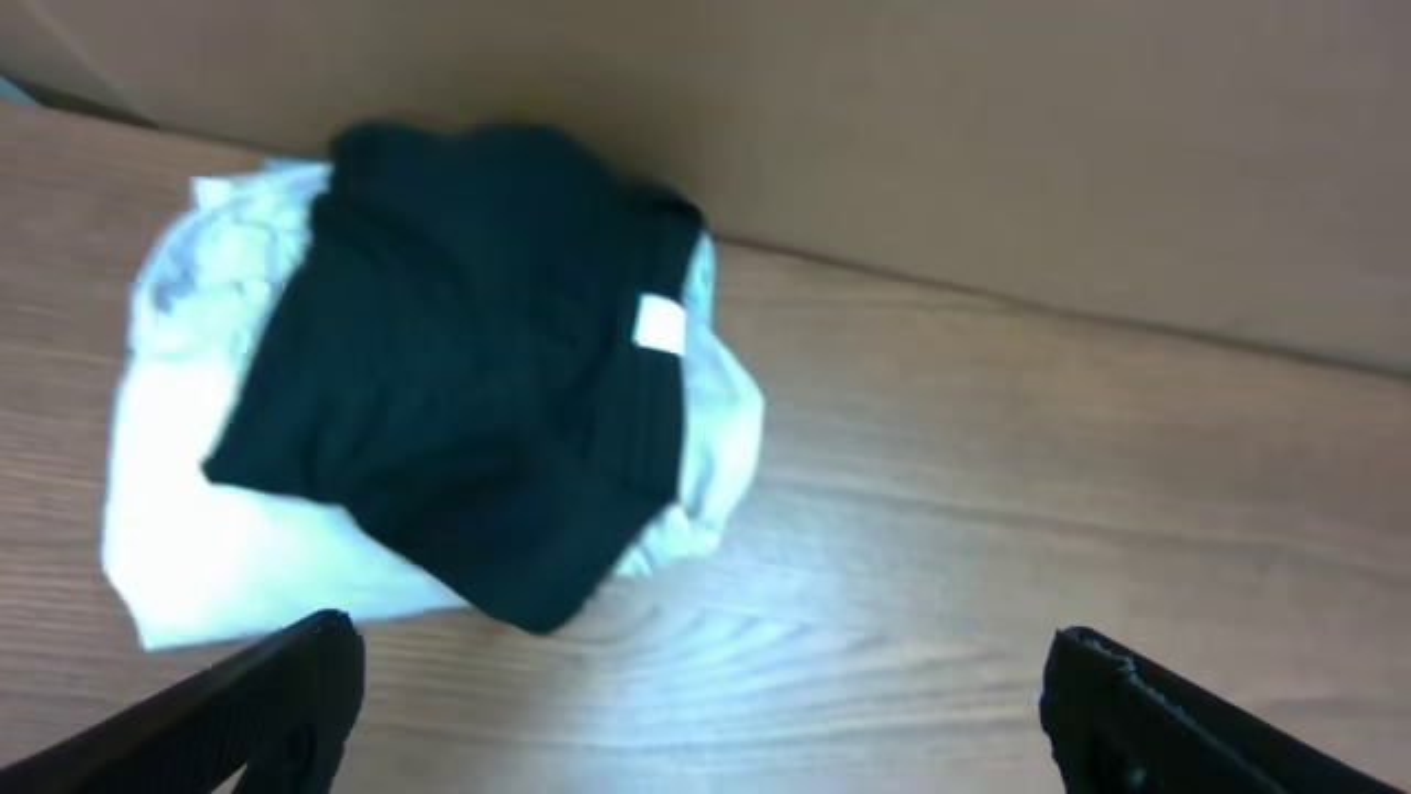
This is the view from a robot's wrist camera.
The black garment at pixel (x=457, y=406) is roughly 203 millimetres across.
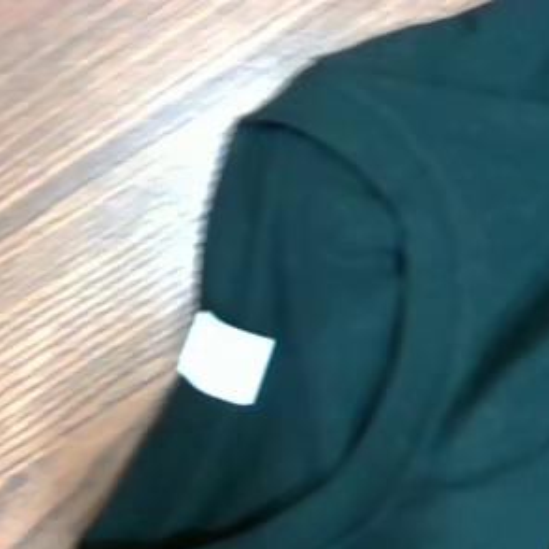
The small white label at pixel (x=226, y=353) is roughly 33 millimetres across.
